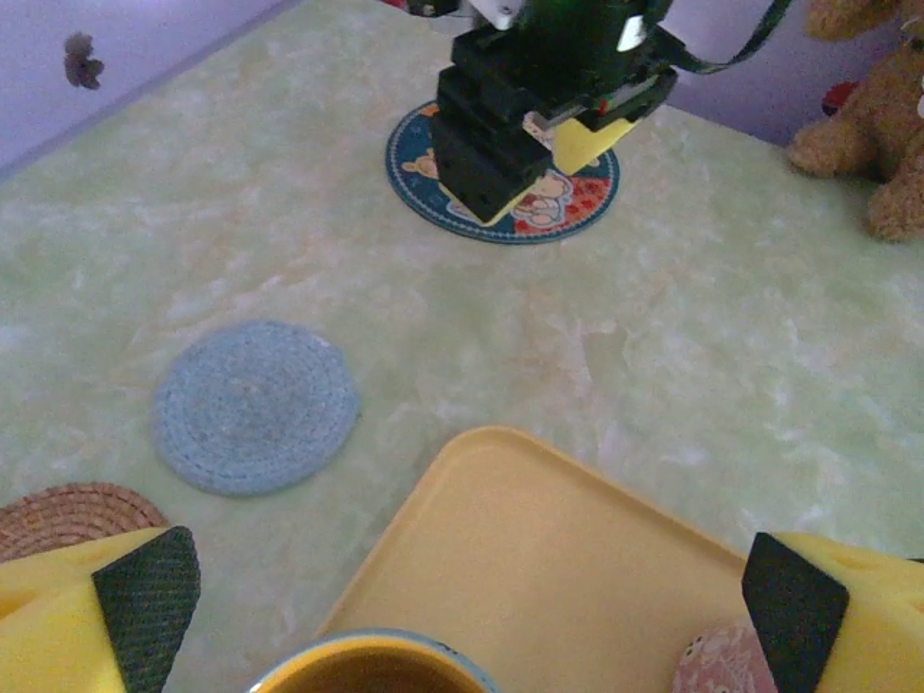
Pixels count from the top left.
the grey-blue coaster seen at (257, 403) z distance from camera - 30.7 centimetres
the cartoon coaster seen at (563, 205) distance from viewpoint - 41.8 centimetres
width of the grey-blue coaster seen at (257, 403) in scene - 10.7 centimetres
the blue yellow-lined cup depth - 15.6 centimetres
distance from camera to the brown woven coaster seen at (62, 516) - 26.7 centimetres
